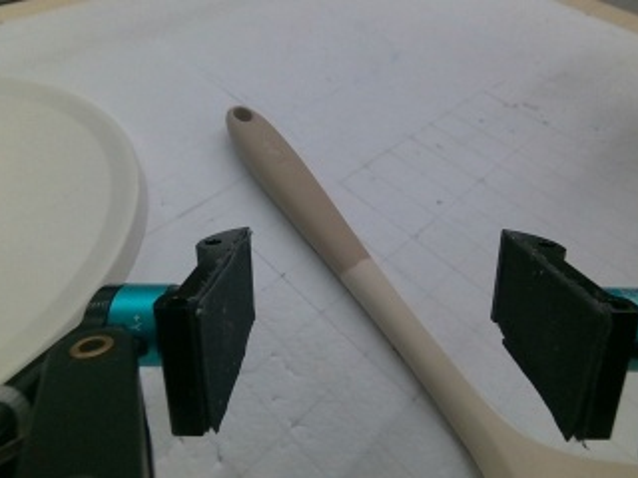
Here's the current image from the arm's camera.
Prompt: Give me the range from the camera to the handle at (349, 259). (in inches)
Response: 6.9 in

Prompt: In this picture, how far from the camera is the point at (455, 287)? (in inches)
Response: 7.2 in

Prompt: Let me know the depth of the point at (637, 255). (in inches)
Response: 7.9 in

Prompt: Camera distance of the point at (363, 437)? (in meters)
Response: 0.142 m

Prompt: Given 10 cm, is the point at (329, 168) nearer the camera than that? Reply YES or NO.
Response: NO

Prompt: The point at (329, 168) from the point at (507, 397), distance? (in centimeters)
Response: 13.3 cm

